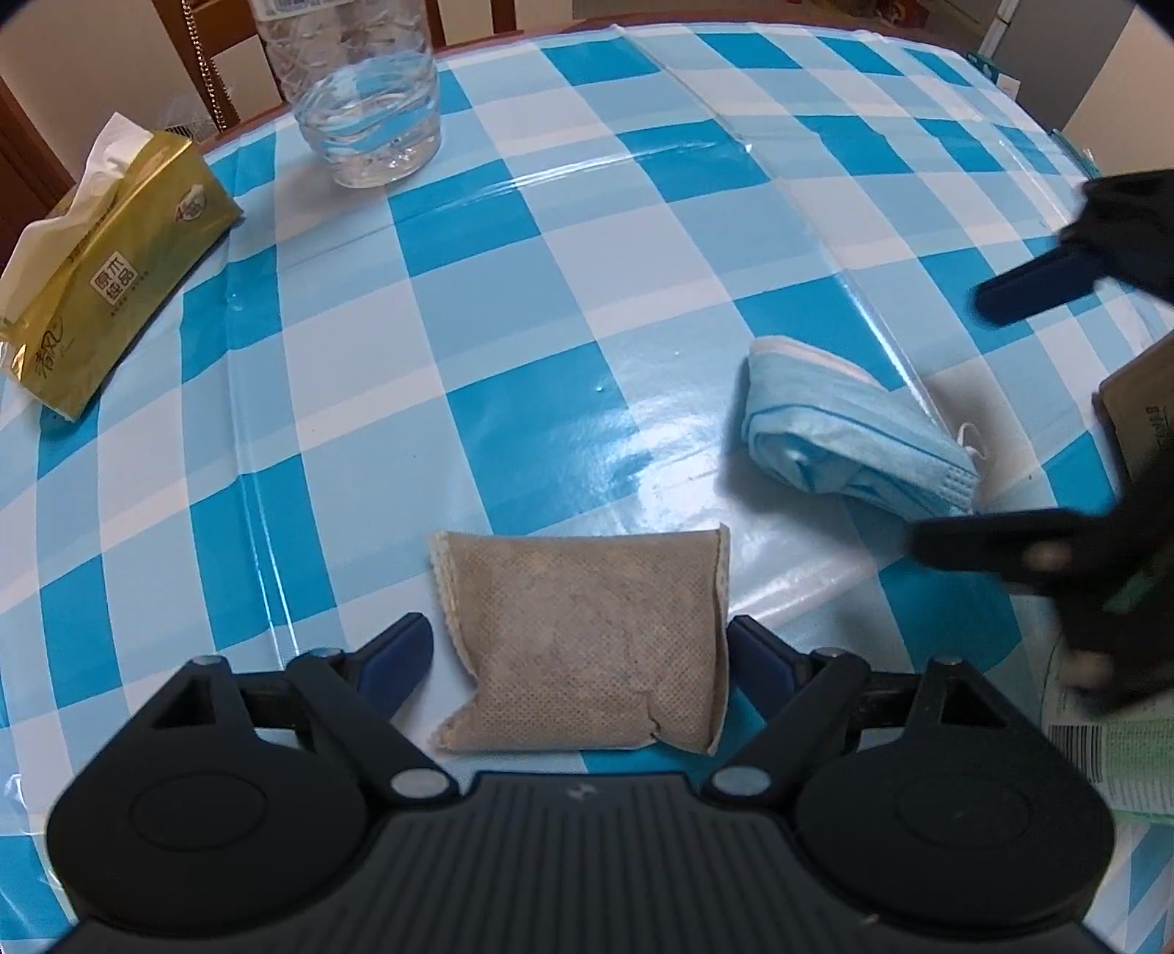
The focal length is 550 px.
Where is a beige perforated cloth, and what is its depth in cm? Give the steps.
Location: (585, 641)
Endpoints: (579, 538), (582, 748)
Size in the image = sqrt((582 - 579)^2 + (748 - 538)^2) = 210 px
True size ≈ 5.7 cm
Depth = focal length * true size / size in the image = 550 * 5.7 / 210 = 14.9 cm
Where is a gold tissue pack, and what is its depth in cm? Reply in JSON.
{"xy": [169, 210], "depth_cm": 16.4}
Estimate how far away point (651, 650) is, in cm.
13.7
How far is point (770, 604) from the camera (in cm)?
15.7
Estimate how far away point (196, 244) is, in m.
0.19
